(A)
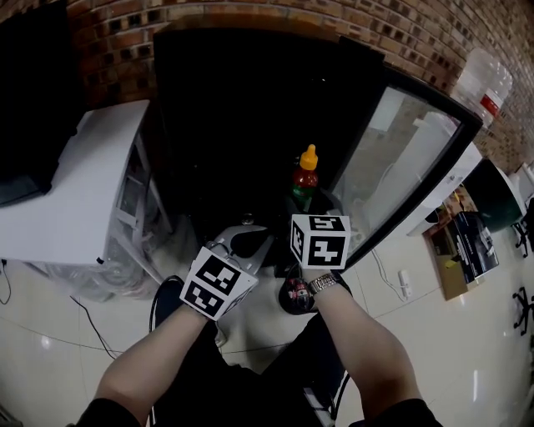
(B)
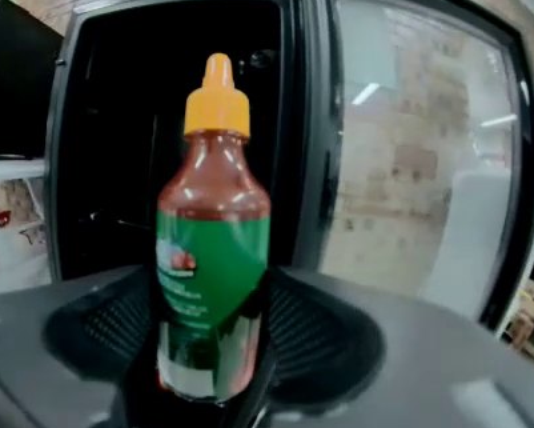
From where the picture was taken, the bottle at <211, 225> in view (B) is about 2.9 in away.
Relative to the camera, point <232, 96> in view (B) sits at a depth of 3.2 in.
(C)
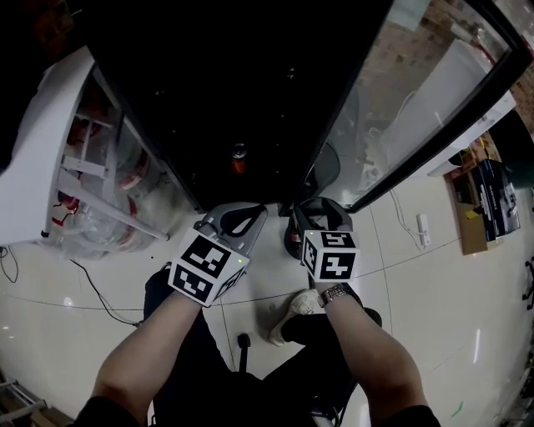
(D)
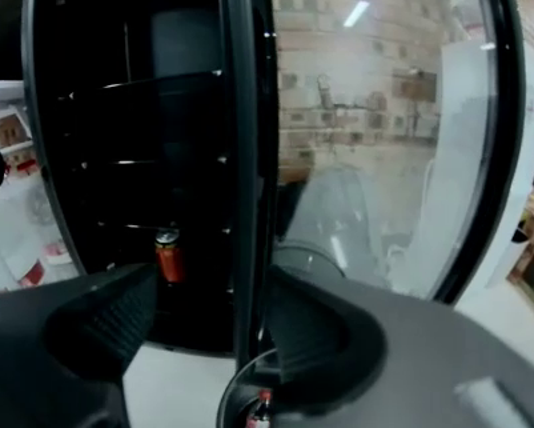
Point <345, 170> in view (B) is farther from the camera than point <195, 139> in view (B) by 22.4 in.
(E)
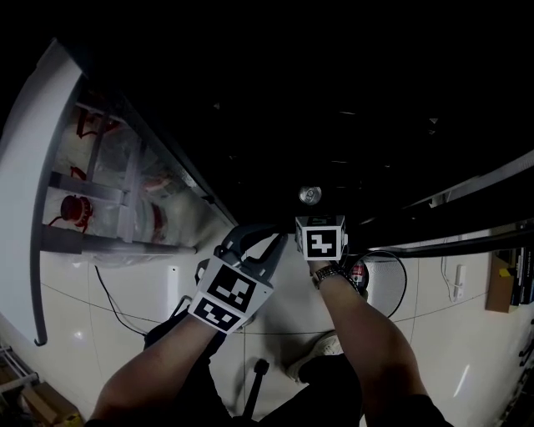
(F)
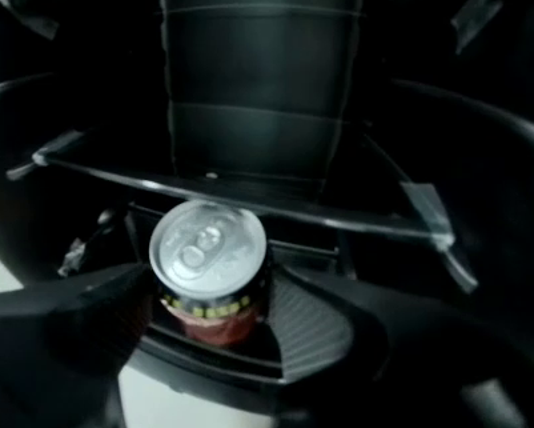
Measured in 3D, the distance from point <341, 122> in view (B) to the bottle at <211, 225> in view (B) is 6.2 in.
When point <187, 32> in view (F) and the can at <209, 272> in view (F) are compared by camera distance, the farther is point <187, 32> in view (F).
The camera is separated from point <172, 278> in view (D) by 15.7 in.
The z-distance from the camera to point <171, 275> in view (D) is 15.5 in.
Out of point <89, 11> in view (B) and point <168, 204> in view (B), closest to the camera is point <168, 204> in view (B).
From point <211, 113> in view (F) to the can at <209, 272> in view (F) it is 10.9 in.
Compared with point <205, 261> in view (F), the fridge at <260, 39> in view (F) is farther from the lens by 5.2 in.
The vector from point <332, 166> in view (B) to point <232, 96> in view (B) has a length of 4.6 in.
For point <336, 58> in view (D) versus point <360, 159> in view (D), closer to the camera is point <336, 58> in view (D).
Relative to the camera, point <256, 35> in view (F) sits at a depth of 8.4 in.
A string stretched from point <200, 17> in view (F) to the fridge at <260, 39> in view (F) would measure 3.7 in.
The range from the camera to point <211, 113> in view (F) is 11.1 in.
